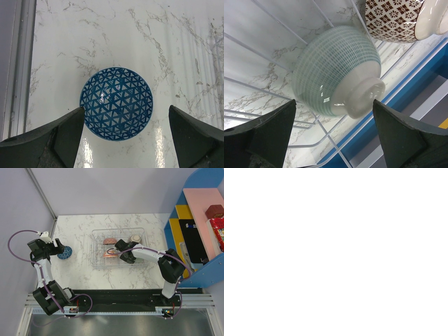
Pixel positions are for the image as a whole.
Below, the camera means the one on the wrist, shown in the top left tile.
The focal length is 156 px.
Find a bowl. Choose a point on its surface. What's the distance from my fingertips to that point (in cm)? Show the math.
Where the fingertips would meet: at (126, 110), depth ≈ 14.9 cm
Bowl: at (116, 103), depth ≈ 29.5 cm
Forward = object depth − fingertip depth = 29.5 − 14.9 = 14.6 cm
Right of the fingertips ≈ -2.0 cm
Down from the fingertips ≈ 0.5 cm
Straight-line distance = √(forward² + right² + down²) = √(14.6² + (-2.0)² + 0.5²) = 14.7 cm
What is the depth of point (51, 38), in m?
0.301
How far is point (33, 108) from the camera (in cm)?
27.7
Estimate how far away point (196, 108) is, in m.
0.331
